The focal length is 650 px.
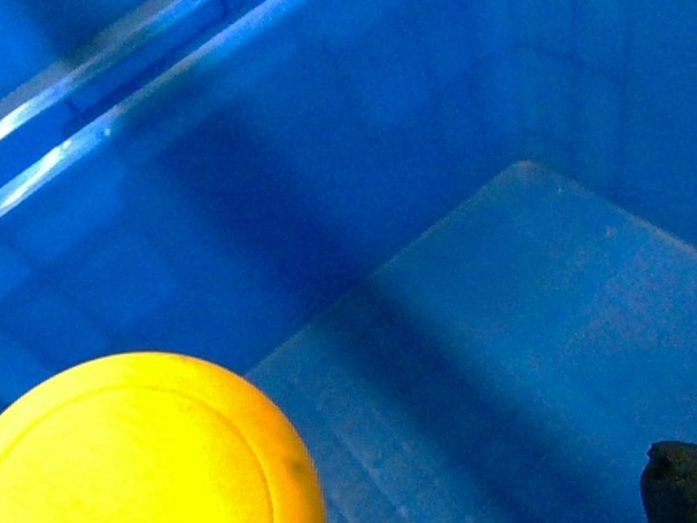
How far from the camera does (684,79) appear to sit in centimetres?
25.8

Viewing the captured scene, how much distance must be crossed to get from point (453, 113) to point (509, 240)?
2.94 inches

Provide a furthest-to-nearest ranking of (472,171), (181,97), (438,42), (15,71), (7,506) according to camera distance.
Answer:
(15,71) > (472,171) > (438,42) > (181,97) > (7,506)

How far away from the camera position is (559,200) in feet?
1.174

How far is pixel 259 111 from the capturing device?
0.271 m

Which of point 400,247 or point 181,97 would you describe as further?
point 400,247

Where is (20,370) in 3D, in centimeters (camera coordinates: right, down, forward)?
(-14.0, 4.7, 26.1)

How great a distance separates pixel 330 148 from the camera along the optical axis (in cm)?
30.2

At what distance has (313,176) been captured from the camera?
30.5cm

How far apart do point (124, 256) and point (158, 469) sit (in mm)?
219

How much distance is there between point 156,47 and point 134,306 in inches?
4.53

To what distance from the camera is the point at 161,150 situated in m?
0.254

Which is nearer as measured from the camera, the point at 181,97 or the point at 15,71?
the point at 181,97

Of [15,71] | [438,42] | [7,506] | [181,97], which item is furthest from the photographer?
[15,71]

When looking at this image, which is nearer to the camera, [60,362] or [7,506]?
[7,506]

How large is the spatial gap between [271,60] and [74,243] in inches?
4.25

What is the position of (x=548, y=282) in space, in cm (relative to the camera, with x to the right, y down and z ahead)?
(10.2, 1.1, 33.1)

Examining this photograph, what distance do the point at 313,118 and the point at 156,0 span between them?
0.466 meters

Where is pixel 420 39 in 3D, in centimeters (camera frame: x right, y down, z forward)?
(3.2, -10.0, 30.0)

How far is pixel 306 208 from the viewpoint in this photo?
12.29 inches

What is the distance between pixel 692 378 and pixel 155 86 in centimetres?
25.7

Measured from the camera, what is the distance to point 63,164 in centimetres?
23.6

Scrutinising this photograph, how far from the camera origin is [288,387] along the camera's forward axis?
33.6cm
